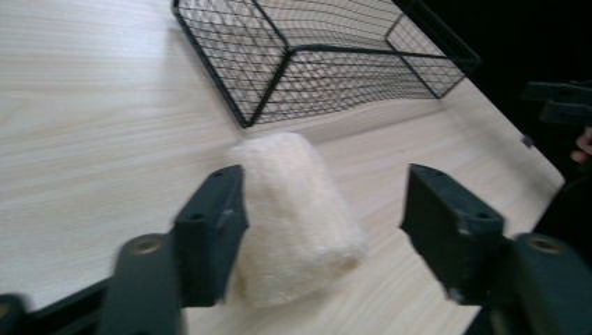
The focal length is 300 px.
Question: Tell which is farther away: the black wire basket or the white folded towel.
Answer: the black wire basket

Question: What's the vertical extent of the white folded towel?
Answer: roughly 6.5 cm

